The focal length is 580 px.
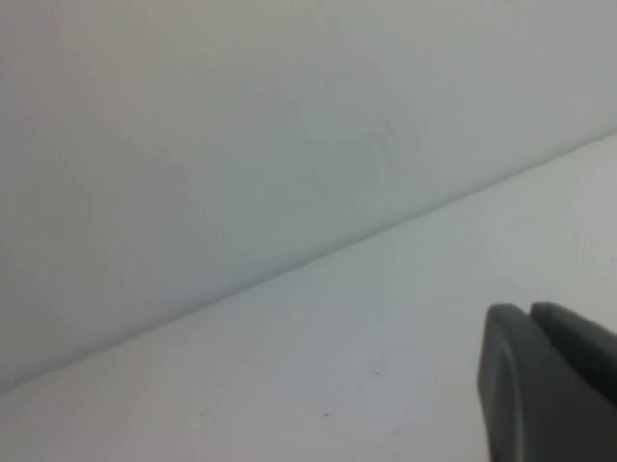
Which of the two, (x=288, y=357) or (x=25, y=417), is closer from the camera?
(x=288, y=357)

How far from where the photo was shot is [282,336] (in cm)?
68.3

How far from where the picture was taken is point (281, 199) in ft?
2.569

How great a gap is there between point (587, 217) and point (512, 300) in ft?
0.438

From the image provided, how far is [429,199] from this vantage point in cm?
79.3

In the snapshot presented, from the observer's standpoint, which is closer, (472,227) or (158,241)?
(472,227)

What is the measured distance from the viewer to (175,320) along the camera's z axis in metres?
0.886

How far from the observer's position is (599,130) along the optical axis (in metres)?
0.759

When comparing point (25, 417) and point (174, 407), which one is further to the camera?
point (25, 417)

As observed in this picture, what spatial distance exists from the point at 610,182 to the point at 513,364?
0.620 m

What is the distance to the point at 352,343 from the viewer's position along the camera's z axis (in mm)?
594

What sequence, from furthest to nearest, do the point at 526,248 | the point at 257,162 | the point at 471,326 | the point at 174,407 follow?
1. the point at 257,162
2. the point at 174,407
3. the point at 526,248
4. the point at 471,326

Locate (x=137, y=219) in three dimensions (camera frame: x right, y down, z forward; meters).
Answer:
(-0.219, -0.024, 0.785)

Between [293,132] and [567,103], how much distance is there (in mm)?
348

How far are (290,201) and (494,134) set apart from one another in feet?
0.912

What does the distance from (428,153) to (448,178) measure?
4.7cm

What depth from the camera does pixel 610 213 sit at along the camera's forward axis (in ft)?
1.846

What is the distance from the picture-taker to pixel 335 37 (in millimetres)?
691

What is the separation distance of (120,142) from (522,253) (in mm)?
489

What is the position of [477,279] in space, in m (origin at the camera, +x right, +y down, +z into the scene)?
(0.175, 0.042, 0.579)

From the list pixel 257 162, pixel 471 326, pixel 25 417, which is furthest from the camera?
pixel 25 417

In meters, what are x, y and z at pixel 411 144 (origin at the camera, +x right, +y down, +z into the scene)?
(0.143, -0.121, 0.758)

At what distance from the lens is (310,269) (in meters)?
0.816
